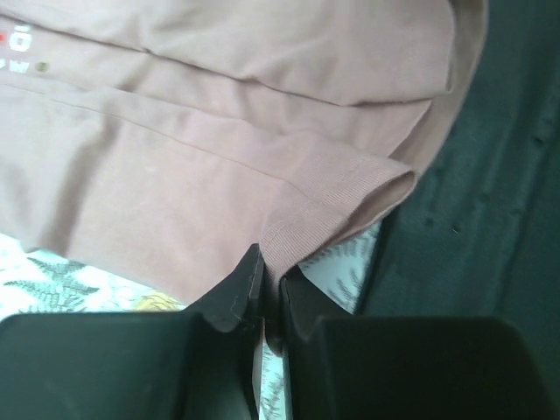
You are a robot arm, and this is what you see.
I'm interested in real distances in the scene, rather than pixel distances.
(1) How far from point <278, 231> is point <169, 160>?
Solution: about 11.7 cm
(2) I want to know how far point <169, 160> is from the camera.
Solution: about 21.5 cm
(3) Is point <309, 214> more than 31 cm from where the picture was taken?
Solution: nope
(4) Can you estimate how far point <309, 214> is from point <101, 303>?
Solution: about 17.0 cm
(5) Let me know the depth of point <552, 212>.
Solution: about 17.2 cm
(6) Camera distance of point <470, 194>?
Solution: about 18.0 cm
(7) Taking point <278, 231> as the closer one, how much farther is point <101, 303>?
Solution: about 9.7 cm
